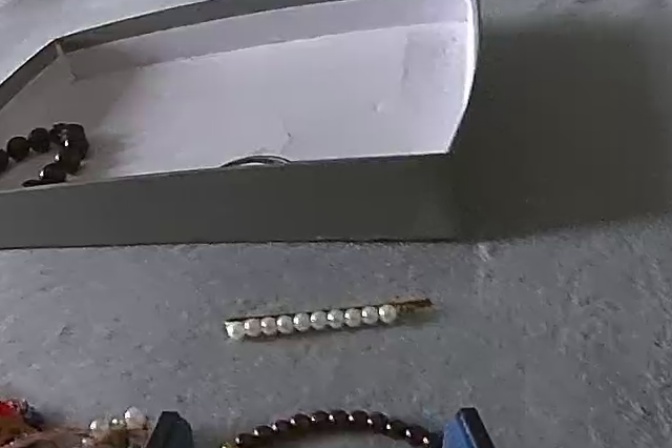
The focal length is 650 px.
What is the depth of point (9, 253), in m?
0.289
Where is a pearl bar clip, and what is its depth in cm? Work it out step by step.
Pixel: (320, 319)
Endpoints: (225, 332), (429, 309)
Span in pixels = sqrt((429 - 225)^2 + (332 - 309)^2) = 205 px
True span: about 6.7 cm
Distance = focal length * true span / span in pixels = 650 * 6.7 / 205 = 21.2 cm
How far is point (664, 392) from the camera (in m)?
0.158
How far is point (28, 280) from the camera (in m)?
0.269
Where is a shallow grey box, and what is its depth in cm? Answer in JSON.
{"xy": [215, 214], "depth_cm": 24.1}
